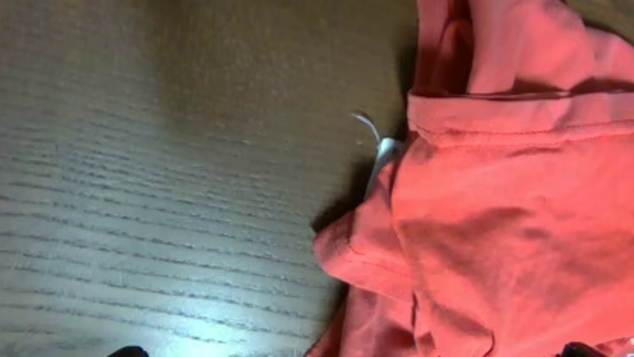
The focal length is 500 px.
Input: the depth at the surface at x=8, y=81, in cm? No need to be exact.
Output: approx. 18 cm
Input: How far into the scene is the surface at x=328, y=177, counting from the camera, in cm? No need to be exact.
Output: approx. 21 cm
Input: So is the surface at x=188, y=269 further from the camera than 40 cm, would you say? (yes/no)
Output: no
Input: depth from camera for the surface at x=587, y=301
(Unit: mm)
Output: approx. 228 mm
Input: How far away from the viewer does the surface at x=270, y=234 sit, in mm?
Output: approx. 211 mm
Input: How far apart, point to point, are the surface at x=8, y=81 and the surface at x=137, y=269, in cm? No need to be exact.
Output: approx. 8 cm
